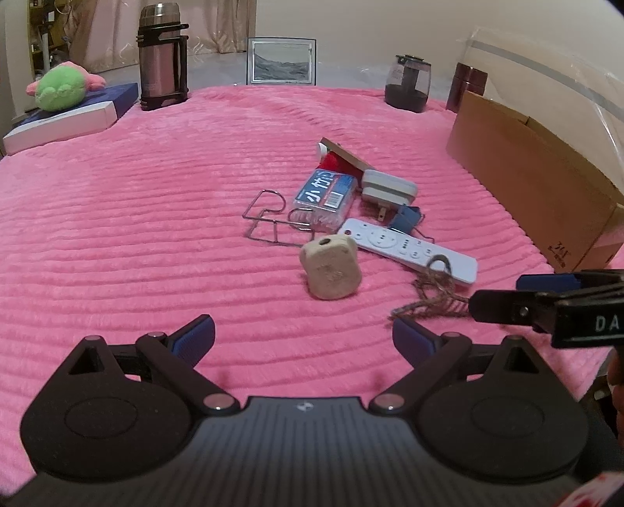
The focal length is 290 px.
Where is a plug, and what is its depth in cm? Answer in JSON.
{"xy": [389, 188], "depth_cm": 29.6}
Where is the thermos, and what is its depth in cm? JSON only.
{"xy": [160, 54], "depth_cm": 52.1}
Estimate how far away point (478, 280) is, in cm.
26.0
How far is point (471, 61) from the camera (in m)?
1.260
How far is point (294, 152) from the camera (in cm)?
42.9
